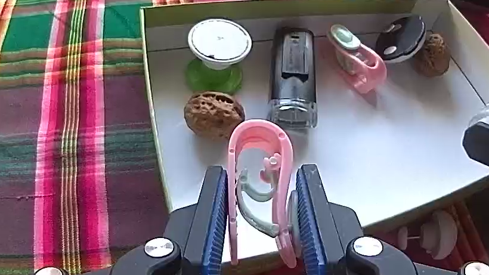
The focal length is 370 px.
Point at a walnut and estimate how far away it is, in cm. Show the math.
Position in the image: (214, 113)
Endpoints: (209, 138), (218, 91)
Span in pixels = sqrt((218 - 209)**2 + (138 - 91)**2) = 48 px
Actual span ~ 2.4 cm
Distance = focal length * actual span / span in pixels = 370 * 2.4 / 48 = 18.5 cm
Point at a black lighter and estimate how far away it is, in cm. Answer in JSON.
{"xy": [293, 71], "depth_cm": 20.3}
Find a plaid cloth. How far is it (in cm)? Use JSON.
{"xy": [34, 143], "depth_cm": 17.0}
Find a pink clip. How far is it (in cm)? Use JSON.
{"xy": [260, 185], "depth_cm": 11.6}
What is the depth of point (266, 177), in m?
0.117
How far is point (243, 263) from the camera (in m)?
0.125
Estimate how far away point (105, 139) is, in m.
0.181
